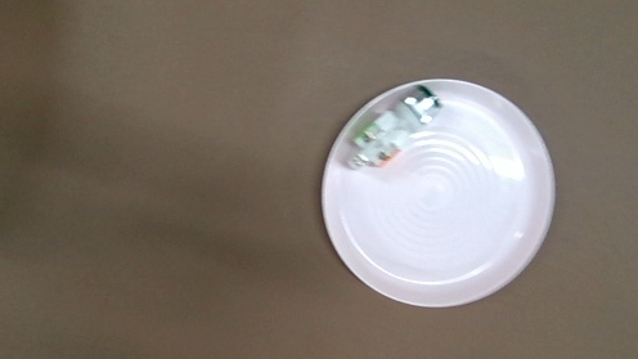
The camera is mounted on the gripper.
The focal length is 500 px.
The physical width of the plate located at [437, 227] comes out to 7.4 inches.
